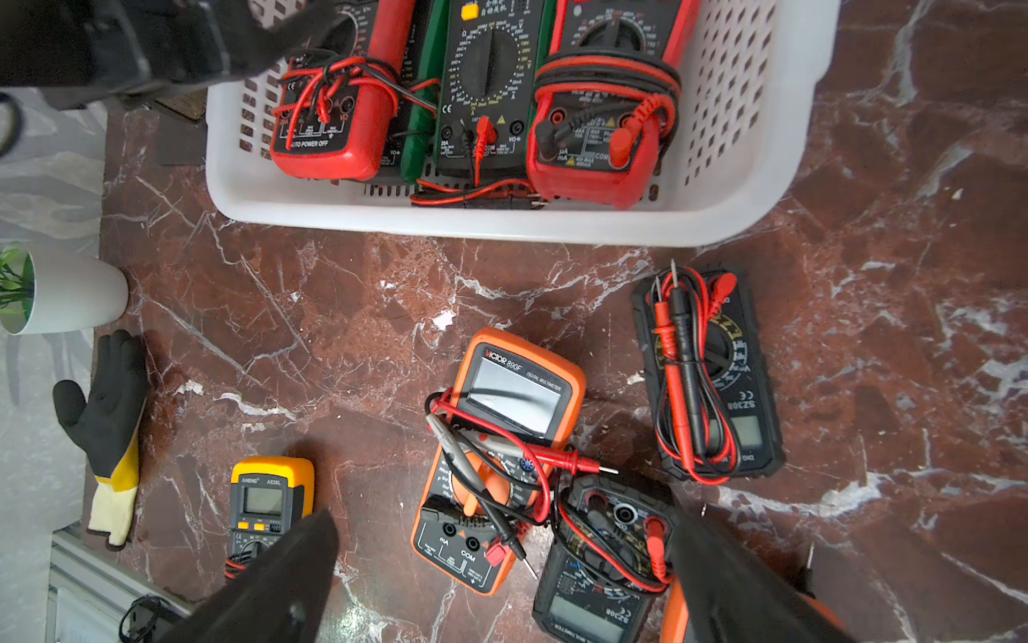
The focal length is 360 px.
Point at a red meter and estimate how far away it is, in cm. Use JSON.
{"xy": [608, 83], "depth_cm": 19.5}
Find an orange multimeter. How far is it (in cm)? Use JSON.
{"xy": [519, 389], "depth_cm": 23.2}
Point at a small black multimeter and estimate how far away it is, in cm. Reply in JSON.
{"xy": [583, 608], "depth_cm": 23.1}
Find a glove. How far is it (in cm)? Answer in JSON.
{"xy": [101, 425], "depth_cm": 42.8}
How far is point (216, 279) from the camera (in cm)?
40.9
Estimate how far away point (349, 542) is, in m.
0.339
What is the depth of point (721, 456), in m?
0.201
